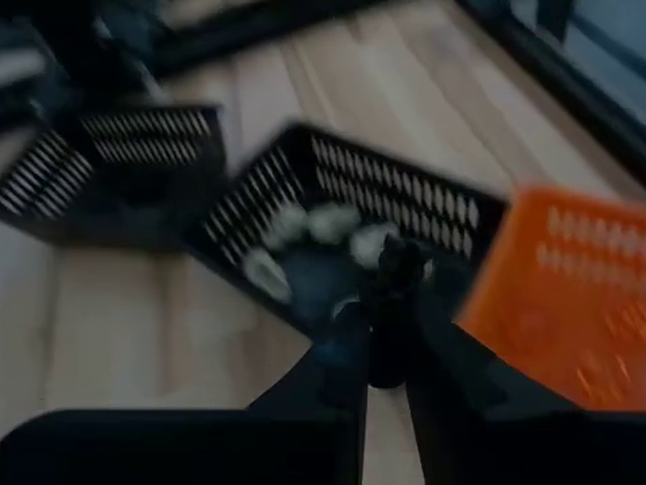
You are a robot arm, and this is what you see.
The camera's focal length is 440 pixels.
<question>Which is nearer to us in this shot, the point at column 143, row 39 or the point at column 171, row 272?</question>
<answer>the point at column 171, row 272</answer>
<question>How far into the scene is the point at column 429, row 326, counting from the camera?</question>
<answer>87 millimeters</answer>
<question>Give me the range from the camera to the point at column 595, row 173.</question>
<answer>281 millimeters</answer>
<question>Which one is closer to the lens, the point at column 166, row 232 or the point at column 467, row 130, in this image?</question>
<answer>the point at column 166, row 232</answer>
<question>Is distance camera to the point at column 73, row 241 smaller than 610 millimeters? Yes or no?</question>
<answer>yes</answer>
